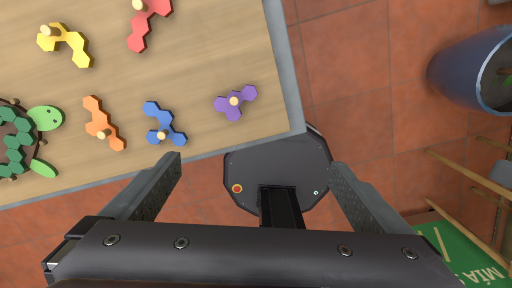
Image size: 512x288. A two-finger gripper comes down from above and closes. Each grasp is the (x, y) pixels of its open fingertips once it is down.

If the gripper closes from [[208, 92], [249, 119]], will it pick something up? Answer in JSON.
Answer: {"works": true}

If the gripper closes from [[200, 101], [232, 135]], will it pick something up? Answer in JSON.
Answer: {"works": false, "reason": "misses"}

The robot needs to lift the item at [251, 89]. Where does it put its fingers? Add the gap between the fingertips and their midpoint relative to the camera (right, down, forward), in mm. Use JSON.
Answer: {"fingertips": [[224, 86], [249, 112]], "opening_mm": 60, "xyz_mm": [-31, -75, 369]}

